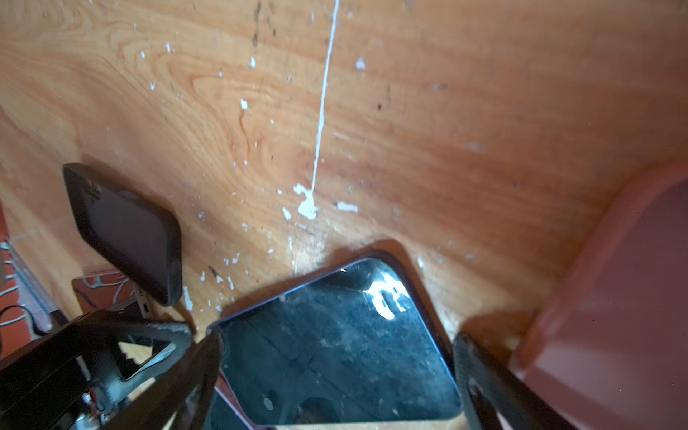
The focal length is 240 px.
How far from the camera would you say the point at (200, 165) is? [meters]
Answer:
Its depth is about 0.146 meters.
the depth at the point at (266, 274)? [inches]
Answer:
Depth: 5.5 inches.
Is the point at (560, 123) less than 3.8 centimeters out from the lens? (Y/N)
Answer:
N
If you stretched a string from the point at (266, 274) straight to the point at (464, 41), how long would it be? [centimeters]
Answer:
Looks like 13.4 centimeters.
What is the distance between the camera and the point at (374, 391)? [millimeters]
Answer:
Somewhere near 111 millimeters.
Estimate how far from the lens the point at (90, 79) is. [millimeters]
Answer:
185 millimeters, roughly.
